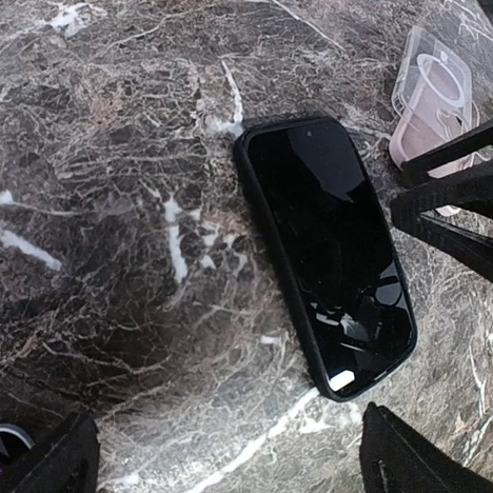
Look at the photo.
### How far would my fingertips travel in a straight line to get to the black phone @ (309, 192)?
(1) 12.4 centimeters (2) 6.3 centimeters (3) 1.6 centimeters (4) 3.1 centimeters
1

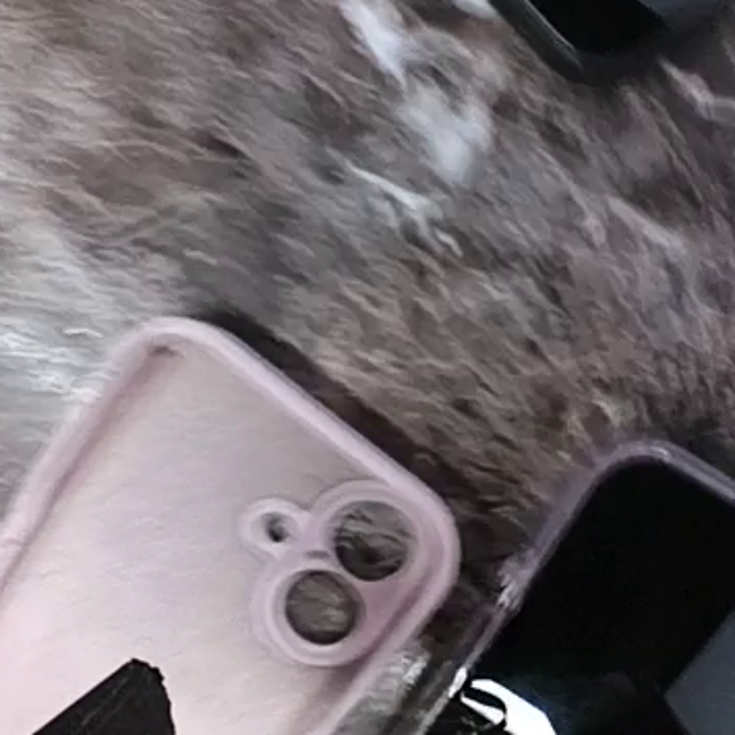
### How far would my fingertips travel in a straight line to get to the black phone @ (597, 721)?
(1) 8.0 centimeters (2) 3.0 centimeters (3) 1.8 centimeters (4) 4.9 centimeters
4

